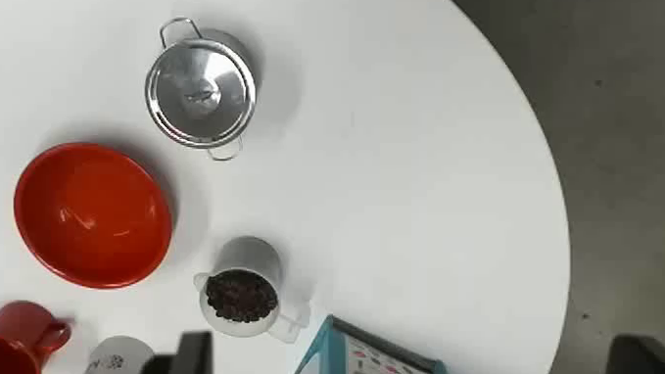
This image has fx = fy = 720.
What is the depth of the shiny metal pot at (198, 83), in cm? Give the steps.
Physical size ≈ 9.9 cm
Edge pixels: (149, 72), (253, 106)
Size in the image = √((253 - 149)² + (106 - 72)²) = 109 px
Depth = focal length × physical size / size in the image = 720 × 9.9 / 109 = 65.4 cm
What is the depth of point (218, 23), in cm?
67.8
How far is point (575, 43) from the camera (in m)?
1.375
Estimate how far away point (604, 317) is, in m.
1.652
